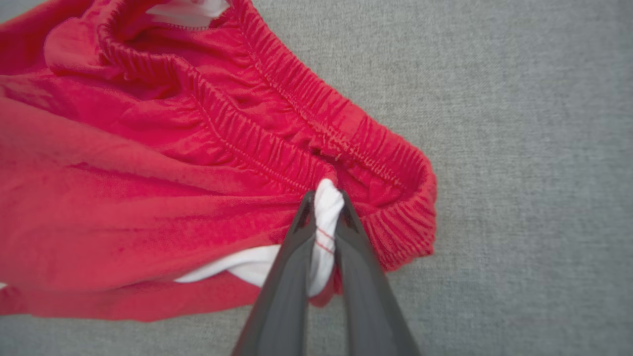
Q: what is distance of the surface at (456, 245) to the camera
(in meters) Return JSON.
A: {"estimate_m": 0.088}
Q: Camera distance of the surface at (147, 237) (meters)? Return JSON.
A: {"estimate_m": 0.102}
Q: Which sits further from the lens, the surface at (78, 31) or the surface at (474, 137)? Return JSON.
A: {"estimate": "surface at (78, 31)"}
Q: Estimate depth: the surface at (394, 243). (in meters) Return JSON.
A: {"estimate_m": 0.083}
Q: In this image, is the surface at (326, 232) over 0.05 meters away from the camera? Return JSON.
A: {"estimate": true}
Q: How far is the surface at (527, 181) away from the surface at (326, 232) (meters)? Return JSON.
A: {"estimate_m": 0.077}
